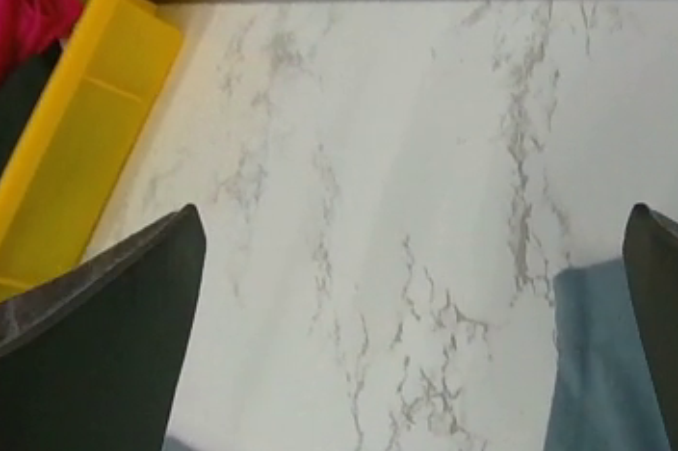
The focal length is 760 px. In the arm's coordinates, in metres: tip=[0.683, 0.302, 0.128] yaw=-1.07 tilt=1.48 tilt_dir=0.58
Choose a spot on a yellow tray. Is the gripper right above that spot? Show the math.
Yellow tray: pixel (37, 220)
Going straight down, the gripper lands at: (619, 340)
Error right in the image ≈ -0.322 m
Error up in the image ≈ 0.126 m
Image right, in the arm's axes = (cos(yaw), sin(yaw)) = (cos(-1.07), sin(-1.07)) = (0.480, -0.877)
Image up, in the arm's axes = (-sin(yaw), cos(yaw)) = (0.877, 0.480)
Move = error right × image right + error up × image up = -0.322 × (0.480, -0.877) + 0.126 × (0.877, 0.480) = (-0.044, 0.343) m
Target = tip + move = (0.683, 0.302) + (-0.044, 0.343) = (0.639, 0.645) m
Length of the move = √((-0.044)² + 0.343²) = 0.346 m
Lined up (within 0.02 m)? 0.346 ≥ 0.02, so no
